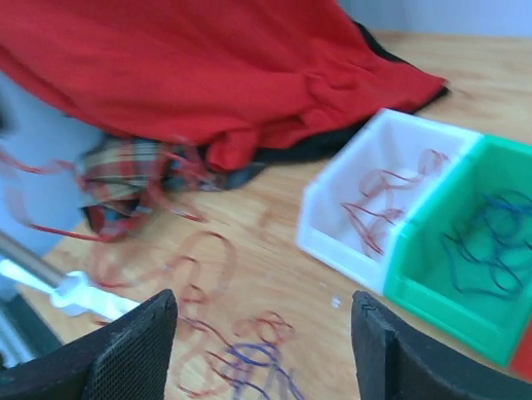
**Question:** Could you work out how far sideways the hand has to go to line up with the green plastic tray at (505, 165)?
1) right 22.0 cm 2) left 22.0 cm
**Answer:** 1)

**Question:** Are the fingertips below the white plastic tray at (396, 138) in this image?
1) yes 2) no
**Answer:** 1)

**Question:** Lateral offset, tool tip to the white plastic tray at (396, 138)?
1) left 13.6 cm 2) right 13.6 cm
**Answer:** 2)

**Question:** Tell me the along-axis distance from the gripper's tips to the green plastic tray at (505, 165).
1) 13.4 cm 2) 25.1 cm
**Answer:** 2)

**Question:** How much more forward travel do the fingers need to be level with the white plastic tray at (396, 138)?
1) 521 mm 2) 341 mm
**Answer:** 2)

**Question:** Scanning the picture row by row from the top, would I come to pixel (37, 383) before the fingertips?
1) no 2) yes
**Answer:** 1)

